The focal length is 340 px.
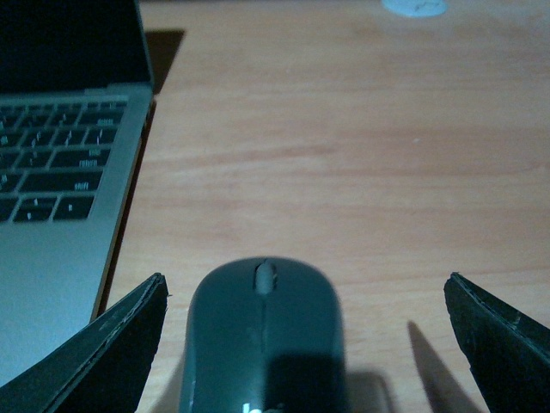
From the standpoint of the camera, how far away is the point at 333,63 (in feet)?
0.958

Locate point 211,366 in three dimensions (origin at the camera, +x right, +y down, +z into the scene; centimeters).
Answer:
(-1.9, 4.6, 10.1)

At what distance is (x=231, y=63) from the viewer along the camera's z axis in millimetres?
289

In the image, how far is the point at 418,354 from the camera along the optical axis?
0.463 ft

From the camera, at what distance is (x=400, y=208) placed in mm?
190

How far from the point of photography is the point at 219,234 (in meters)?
0.173

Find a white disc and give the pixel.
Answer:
[414,6]

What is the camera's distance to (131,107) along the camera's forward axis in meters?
0.224

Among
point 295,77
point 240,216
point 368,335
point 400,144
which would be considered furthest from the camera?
point 295,77

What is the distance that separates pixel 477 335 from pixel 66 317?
0.141 m

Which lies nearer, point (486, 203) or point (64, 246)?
point (64, 246)

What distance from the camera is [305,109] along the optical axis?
0.813 feet

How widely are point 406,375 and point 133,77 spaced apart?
0.242 metres

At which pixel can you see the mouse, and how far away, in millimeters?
[265, 336], 105 millimeters

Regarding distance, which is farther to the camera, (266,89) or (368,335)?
(266,89)

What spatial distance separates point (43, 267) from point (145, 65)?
0.151m

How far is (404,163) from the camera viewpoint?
0.702 ft

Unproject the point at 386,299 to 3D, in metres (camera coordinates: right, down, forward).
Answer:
(0.051, 0.041, 0.156)

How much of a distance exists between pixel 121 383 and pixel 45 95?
0.234 meters
